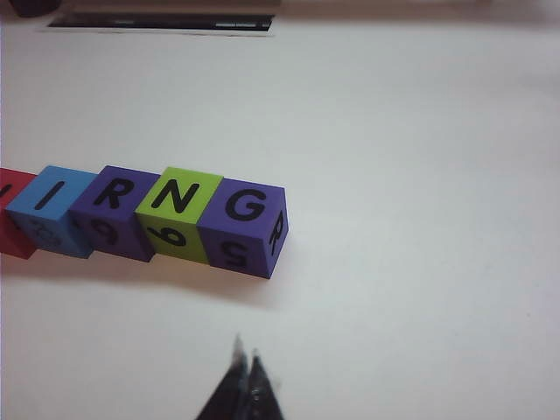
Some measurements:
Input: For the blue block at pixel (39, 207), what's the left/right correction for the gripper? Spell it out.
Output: Left one hundred seventy-eight millimetres
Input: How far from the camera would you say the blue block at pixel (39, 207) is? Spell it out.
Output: Two hundred ninety-eight millimetres
